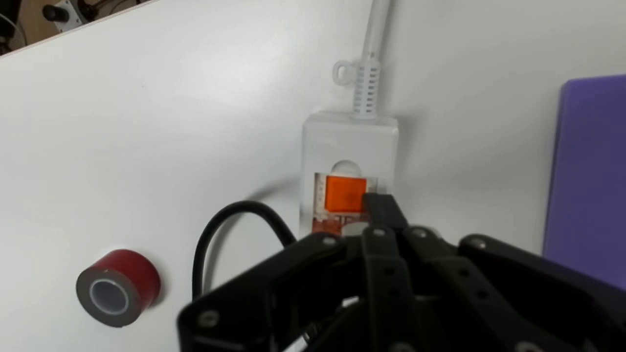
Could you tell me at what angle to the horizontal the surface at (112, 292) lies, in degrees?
2°
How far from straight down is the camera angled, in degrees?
20°
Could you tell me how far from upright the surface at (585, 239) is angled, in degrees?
90°
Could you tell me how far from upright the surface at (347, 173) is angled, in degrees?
81°
